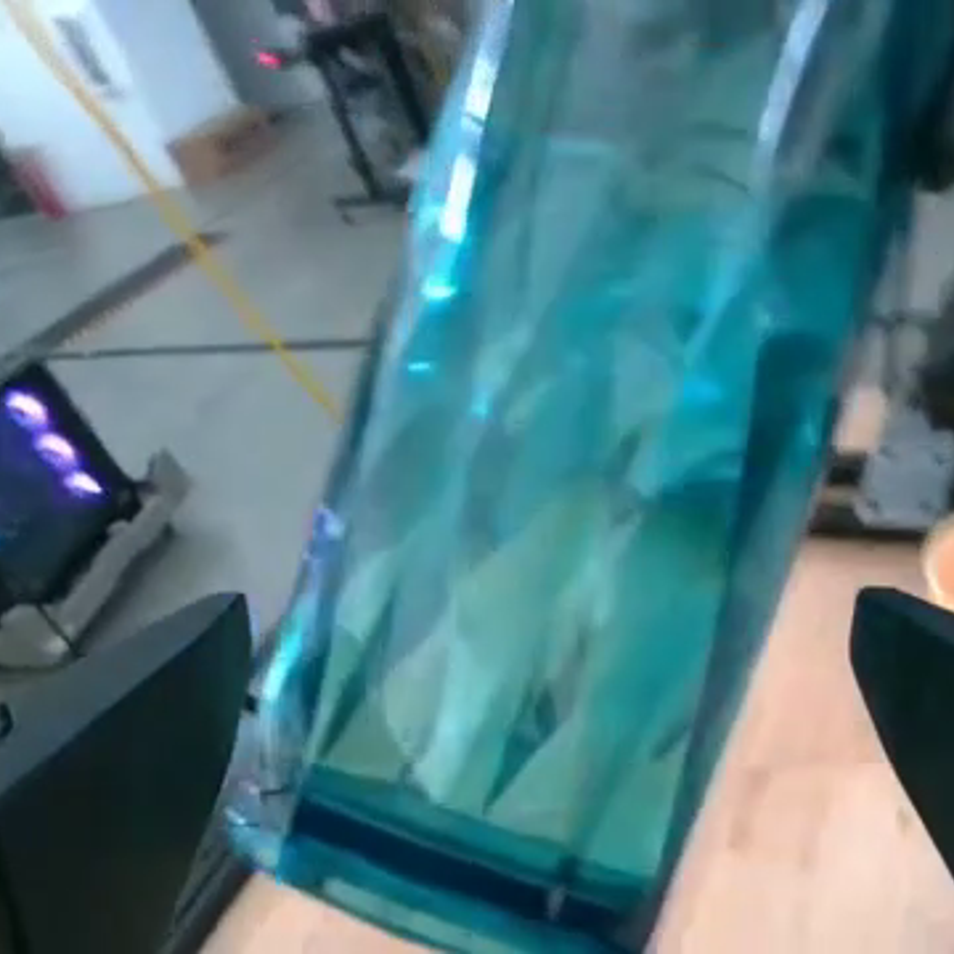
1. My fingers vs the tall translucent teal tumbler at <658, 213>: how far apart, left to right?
Right 0.6 inches
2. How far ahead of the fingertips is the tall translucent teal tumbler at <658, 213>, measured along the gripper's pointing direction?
Around 1.3 inches
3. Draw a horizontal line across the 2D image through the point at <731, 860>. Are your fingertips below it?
No
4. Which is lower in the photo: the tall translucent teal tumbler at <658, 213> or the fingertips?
The fingertips
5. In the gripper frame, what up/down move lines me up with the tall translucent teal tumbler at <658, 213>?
Up 2.0 inches
